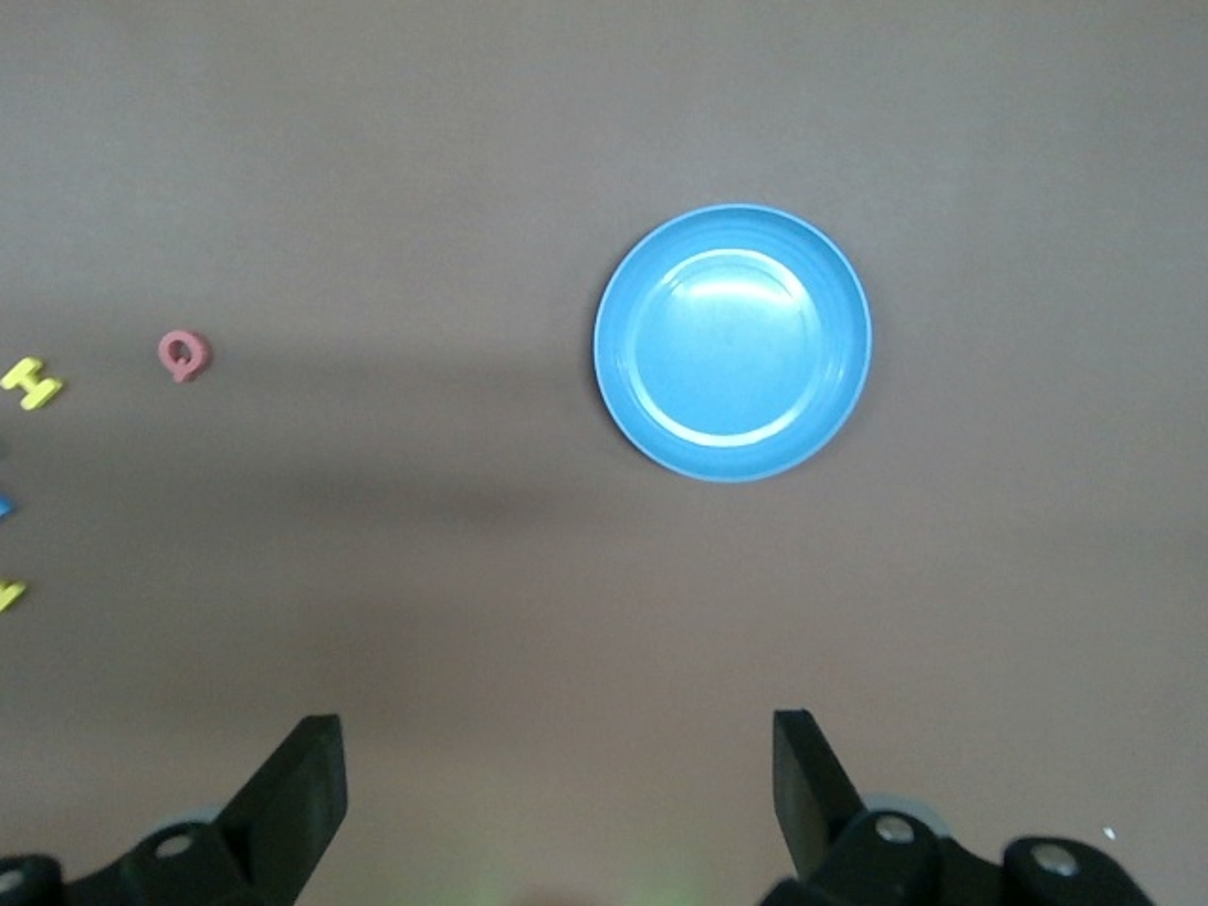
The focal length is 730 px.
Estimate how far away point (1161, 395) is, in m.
0.545
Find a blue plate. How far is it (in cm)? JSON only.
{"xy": [731, 321], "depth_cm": 53.3}
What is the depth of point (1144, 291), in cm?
52.8
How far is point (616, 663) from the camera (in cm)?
60.3
